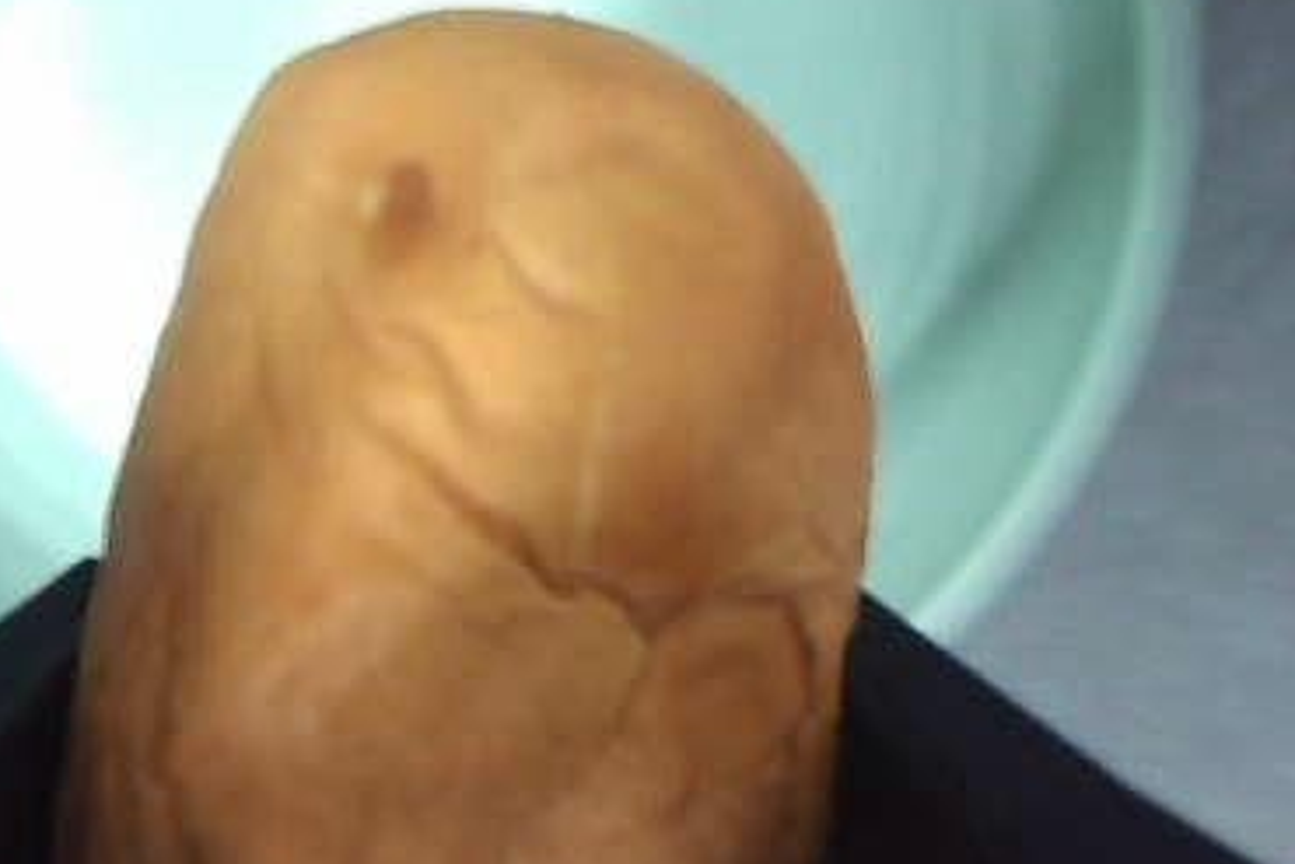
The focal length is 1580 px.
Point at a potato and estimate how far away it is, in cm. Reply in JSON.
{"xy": [470, 613], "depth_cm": 9.2}
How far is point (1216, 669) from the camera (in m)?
0.24
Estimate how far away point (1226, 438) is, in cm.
24.2
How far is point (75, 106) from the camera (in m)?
0.23
